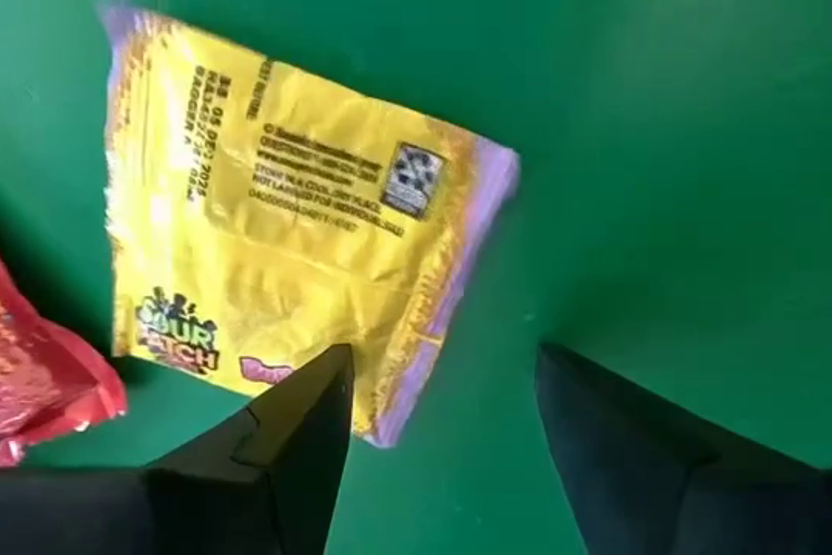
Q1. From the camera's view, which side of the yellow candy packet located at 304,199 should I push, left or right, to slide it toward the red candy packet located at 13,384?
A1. right

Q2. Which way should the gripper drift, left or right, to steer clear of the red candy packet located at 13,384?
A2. right

